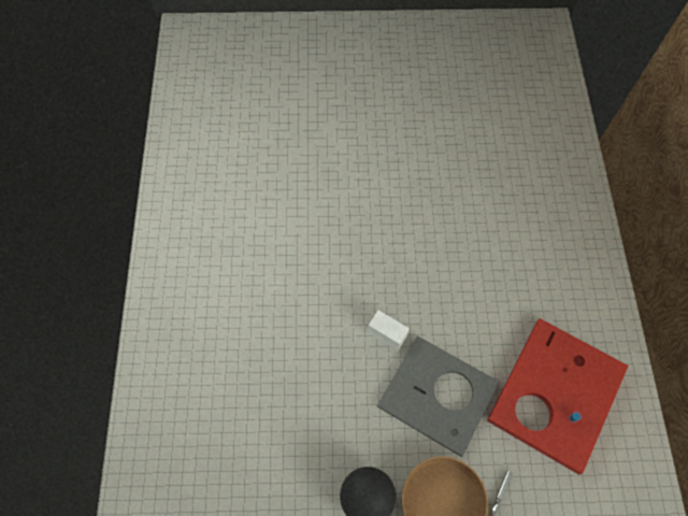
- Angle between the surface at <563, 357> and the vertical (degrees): 90
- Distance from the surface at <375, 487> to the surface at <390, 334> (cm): 19.4
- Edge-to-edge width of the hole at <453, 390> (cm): 5.1
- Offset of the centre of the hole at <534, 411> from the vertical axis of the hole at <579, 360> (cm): 9.4
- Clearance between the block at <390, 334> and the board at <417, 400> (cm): 1.2
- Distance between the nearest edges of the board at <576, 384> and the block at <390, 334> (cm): 14.2
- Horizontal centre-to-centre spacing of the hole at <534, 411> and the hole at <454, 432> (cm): 10.5
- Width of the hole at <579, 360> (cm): 1.6
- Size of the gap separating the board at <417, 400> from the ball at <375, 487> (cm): 7.3
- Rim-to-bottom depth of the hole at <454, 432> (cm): 0.4
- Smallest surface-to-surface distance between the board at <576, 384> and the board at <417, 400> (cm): 0.8
